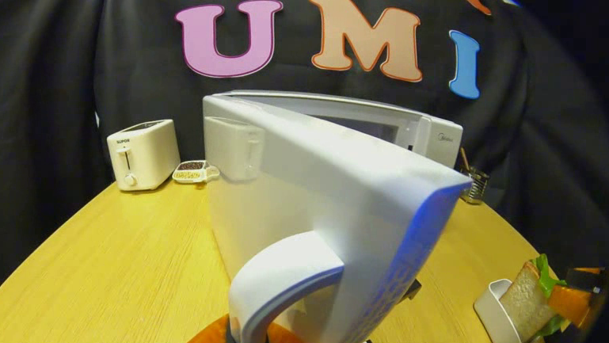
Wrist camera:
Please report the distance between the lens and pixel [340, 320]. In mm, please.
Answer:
89 mm
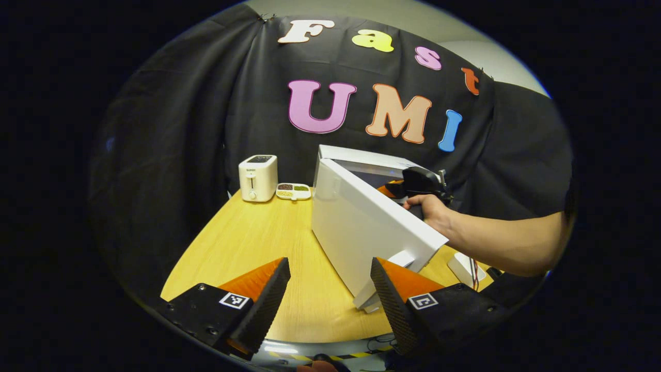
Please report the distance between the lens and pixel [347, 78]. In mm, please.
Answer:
599 mm
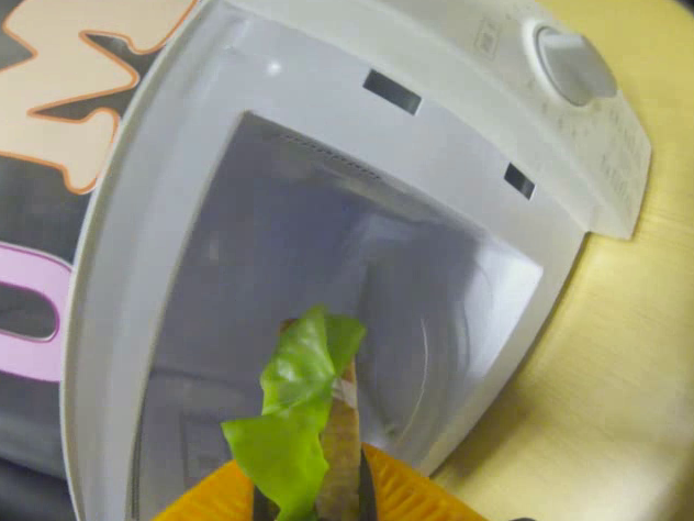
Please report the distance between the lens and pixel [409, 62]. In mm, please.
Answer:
98 mm
